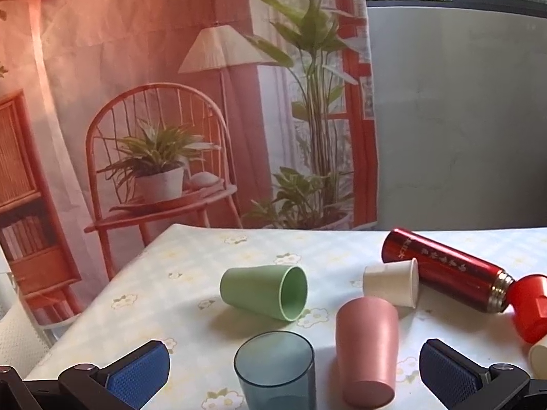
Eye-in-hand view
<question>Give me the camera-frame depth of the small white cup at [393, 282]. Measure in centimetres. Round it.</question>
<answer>47</answer>
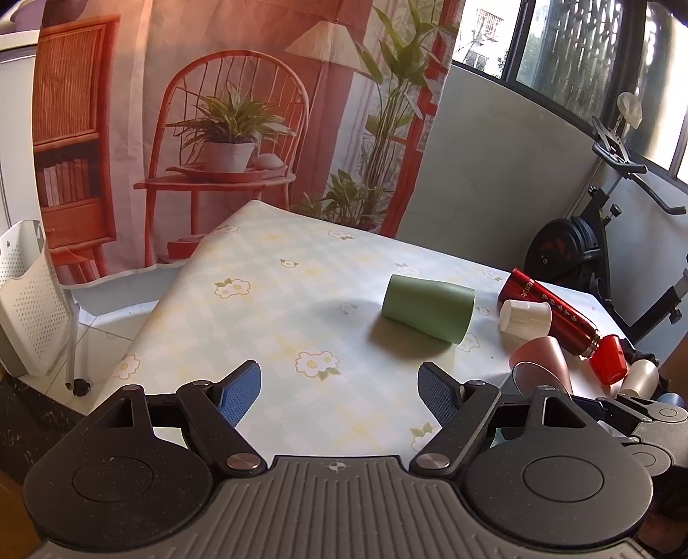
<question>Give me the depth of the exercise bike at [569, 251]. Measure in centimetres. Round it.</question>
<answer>114</answer>
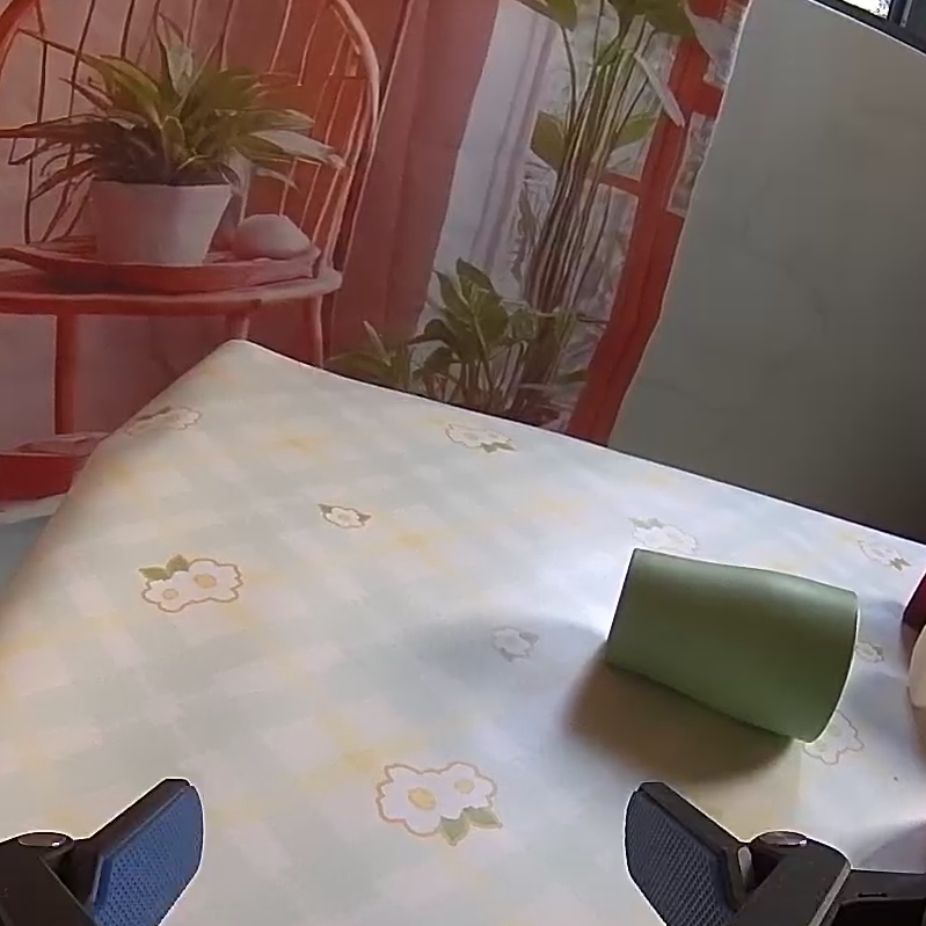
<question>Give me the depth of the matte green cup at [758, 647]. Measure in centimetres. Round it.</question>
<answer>34</answer>
